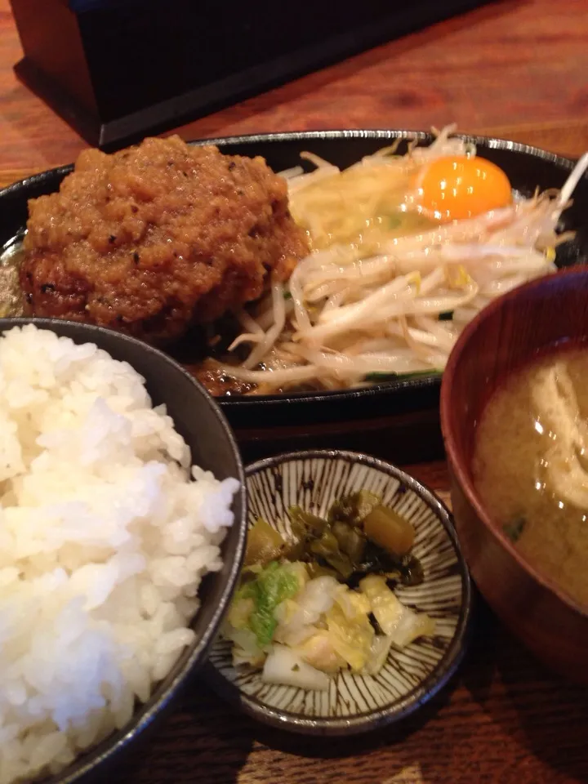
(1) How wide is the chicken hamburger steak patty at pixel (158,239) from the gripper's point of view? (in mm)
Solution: ~108 mm.
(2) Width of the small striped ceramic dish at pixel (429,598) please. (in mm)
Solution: ~92 mm.
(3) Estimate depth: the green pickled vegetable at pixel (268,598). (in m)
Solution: ~0.34 m.
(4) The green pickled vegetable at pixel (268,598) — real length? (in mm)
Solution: ~27 mm.
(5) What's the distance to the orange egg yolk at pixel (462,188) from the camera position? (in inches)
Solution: ~20 in.
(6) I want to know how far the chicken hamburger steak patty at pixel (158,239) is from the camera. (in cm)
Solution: ~40 cm.
